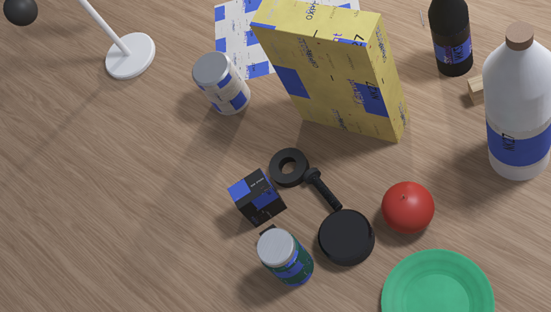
* **viewer distance to the bolt at [322, 188]:** 104.1 cm
* **viewer distance to the box at [334, 65]:** 91.1 cm
* **viewer distance to the bottle at [518, 104]:** 77.7 cm
* **viewer distance to the spot at [284, 157]:** 109.3 cm
* **viewer distance to the spot at [384, 297]:** 93.2 cm
* **viewer distance to the spot at [412, 267]:** 94.4 cm
